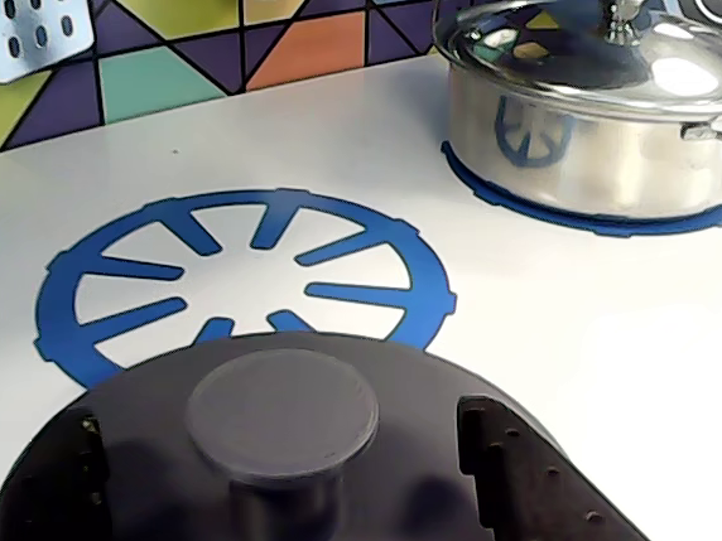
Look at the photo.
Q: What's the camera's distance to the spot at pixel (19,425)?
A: 14.6 centimeters.
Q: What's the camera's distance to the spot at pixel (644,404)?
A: 15.4 centimeters.
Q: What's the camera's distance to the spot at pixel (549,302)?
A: 18.3 centimeters.
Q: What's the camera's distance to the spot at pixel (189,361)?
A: 15.5 centimeters.
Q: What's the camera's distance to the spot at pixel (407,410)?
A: 14.4 centimeters.
